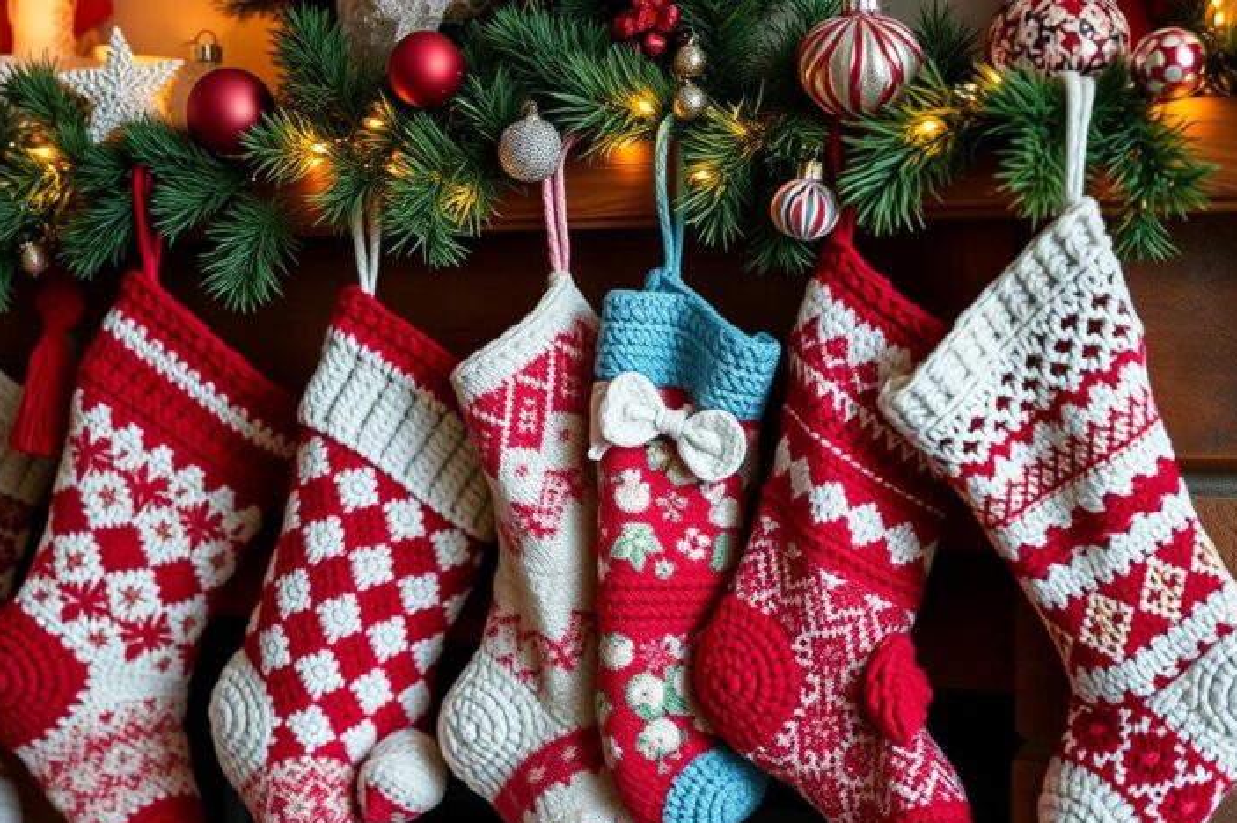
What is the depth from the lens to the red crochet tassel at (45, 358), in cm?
147.9
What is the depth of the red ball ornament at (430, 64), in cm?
120.5
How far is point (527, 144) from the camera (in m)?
1.17
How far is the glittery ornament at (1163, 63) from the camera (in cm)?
97.7
